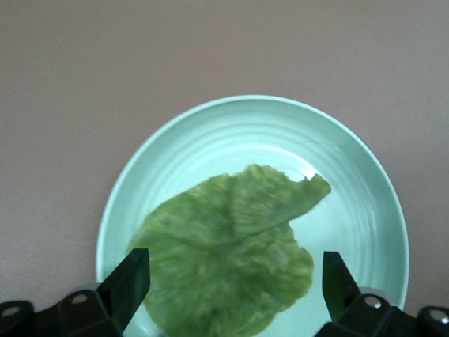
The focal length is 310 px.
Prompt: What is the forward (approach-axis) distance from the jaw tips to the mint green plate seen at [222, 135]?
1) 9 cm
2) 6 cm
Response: 2

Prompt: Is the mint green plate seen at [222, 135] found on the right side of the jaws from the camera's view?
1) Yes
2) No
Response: 2

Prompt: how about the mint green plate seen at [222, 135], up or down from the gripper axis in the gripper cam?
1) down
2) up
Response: 2

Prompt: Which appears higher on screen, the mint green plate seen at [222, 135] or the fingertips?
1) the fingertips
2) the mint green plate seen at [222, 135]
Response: 2

